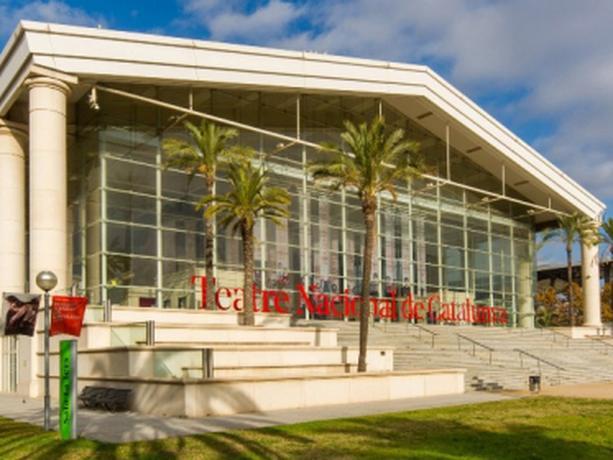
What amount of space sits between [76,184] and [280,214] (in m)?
9.34

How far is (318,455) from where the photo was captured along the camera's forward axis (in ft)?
43.3

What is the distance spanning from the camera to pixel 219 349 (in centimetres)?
2359

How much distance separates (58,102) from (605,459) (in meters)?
24.3

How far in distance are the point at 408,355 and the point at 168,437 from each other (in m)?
18.7

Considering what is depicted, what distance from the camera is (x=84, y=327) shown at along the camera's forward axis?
2558cm

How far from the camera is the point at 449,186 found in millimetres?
49029

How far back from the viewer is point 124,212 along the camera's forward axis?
34528mm

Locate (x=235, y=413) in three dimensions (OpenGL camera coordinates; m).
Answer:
(-1.78, -4.61, -20.24)

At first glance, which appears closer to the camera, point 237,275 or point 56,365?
point 56,365

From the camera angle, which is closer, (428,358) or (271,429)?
(271,429)

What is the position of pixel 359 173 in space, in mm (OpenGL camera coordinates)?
(1915, 2063, -29230)

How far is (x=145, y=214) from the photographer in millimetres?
35175

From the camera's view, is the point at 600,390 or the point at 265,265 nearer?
the point at 600,390

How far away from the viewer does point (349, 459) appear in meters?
12.8

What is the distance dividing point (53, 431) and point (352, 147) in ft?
52.7

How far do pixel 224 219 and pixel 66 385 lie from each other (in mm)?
17214

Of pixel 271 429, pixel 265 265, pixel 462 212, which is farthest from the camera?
pixel 462 212

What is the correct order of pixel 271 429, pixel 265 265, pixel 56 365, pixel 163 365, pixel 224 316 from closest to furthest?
pixel 271 429
pixel 163 365
pixel 56 365
pixel 224 316
pixel 265 265

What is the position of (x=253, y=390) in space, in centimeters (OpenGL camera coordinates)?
(-136, -413, -2075)

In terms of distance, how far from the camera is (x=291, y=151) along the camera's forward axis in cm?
4123

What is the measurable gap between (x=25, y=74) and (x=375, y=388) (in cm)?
1767

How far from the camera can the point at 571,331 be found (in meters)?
51.6
